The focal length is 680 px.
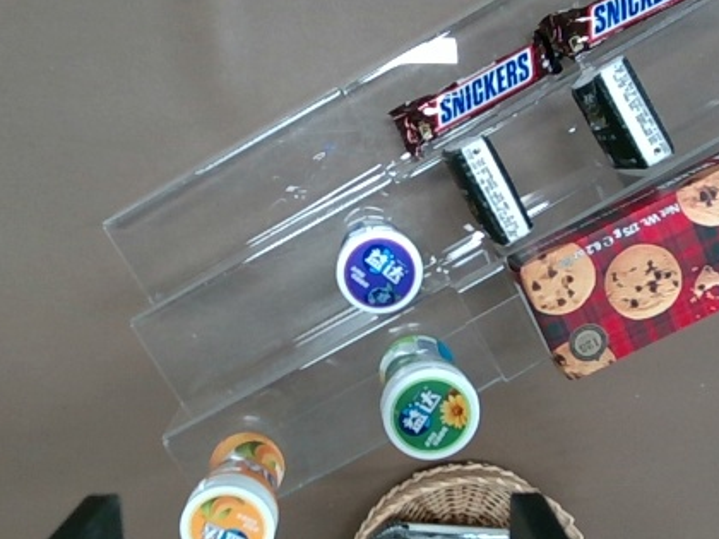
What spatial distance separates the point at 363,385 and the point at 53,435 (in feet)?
0.94

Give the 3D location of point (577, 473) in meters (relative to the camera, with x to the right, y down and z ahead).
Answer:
(0.199, 0.186, 0.618)

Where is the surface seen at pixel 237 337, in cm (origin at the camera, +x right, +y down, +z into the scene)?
(-10.6, 5.9, 58.8)

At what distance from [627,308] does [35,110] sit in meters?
0.48

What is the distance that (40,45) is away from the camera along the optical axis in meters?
0.55

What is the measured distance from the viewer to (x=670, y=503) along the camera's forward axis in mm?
627

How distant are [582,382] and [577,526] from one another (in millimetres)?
137

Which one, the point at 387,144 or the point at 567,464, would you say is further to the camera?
the point at 567,464

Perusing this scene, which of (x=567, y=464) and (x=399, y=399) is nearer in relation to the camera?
(x=399, y=399)

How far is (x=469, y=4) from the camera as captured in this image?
548 mm

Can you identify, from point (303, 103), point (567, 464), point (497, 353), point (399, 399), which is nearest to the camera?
point (399, 399)

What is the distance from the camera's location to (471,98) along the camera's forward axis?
0.45 m

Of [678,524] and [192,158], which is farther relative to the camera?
[678,524]

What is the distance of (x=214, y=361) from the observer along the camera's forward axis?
1.939ft

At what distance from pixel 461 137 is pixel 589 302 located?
13.4 centimetres

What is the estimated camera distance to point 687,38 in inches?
21.58

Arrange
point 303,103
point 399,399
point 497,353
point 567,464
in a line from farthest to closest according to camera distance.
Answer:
point 567,464
point 303,103
point 497,353
point 399,399

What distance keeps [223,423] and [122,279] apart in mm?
166

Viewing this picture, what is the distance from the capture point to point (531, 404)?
605 mm

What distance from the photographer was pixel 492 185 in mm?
441

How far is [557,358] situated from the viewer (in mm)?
435

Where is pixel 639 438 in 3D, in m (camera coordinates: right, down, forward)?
(0.252, 0.153, 0.613)

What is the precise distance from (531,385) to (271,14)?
0.39 m
